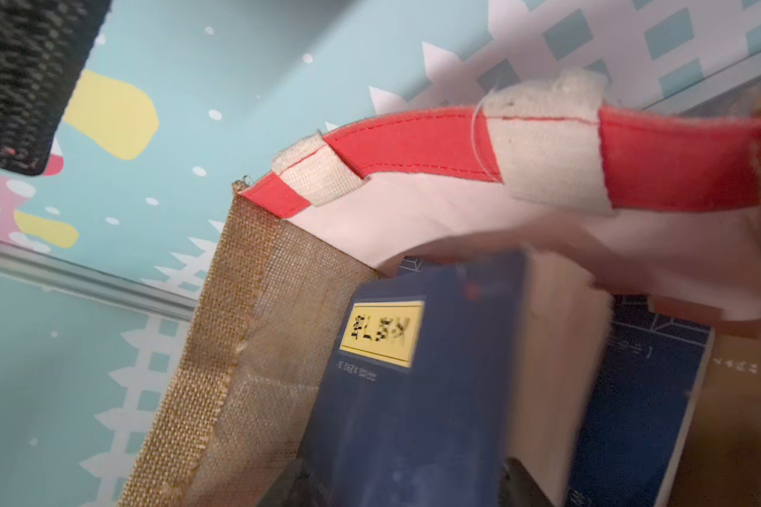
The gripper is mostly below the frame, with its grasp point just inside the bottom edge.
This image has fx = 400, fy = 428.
Seen from the wrist camera, the canvas bag at (690, 208) sits off the gripper axis vertically, at 54 millimetres up.
With the gripper as reference, the dark blue book at (638, 412) sits to the right.
Moving straight along its axis, the tool tip reaches the level of the canvas bag at (690, 208) after 36 millimetres.
To be in line with the canvas bag at (690, 208), the fingertips should slide 72 millimetres right.
